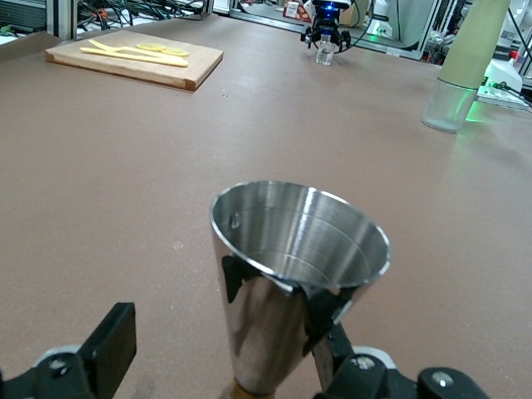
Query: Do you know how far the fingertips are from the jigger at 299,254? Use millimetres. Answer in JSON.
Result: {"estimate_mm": 62}
